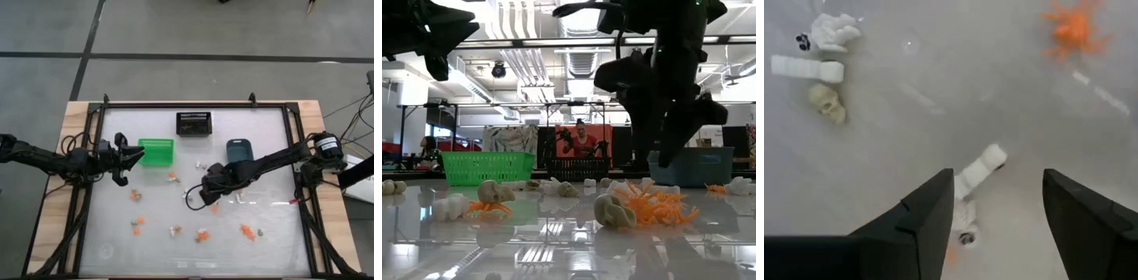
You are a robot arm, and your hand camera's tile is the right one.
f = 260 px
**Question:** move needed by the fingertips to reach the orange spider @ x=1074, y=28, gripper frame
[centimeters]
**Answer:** right 3.7 cm, up 6.3 cm, forward 4.2 cm

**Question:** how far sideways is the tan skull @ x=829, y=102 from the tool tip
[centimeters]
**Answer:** left 9.6 cm

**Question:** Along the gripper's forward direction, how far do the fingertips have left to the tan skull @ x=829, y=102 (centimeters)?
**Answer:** 4.7 cm

